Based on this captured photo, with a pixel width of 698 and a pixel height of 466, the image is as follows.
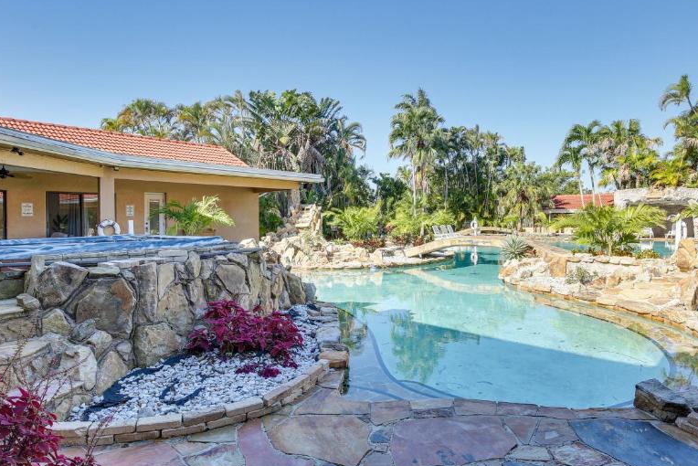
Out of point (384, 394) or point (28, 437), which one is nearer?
point (28, 437)

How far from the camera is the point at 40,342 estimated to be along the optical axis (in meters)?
3.94

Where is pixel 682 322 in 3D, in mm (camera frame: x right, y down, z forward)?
(6539, 1736, 7758)

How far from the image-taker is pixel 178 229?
12.3 meters

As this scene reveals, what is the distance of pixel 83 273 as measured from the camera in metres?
4.45

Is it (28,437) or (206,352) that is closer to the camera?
(28,437)

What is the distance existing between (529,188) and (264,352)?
33.5m

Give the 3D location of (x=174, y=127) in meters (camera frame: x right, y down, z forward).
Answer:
(-14.46, -8.77, 33.66)

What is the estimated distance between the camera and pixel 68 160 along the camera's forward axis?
349 inches

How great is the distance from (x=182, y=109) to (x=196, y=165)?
23562 millimetres

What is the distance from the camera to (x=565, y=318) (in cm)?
907

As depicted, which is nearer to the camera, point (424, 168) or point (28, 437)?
point (28, 437)

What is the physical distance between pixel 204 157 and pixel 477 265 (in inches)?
504

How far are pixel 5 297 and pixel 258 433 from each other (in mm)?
3089

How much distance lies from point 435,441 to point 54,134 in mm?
12196

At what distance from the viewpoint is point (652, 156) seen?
30007 millimetres

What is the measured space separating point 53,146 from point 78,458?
762 centimetres

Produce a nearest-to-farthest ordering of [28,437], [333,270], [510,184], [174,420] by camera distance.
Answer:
[28,437]
[174,420]
[333,270]
[510,184]

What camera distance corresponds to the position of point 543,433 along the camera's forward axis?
3.58 metres

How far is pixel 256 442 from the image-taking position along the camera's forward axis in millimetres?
3460

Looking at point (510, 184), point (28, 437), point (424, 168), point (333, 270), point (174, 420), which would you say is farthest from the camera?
point (510, 184)

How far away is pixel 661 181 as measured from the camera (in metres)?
28.4

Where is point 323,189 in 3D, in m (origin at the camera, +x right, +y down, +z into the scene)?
(-1.68, -2.95, 27.15)
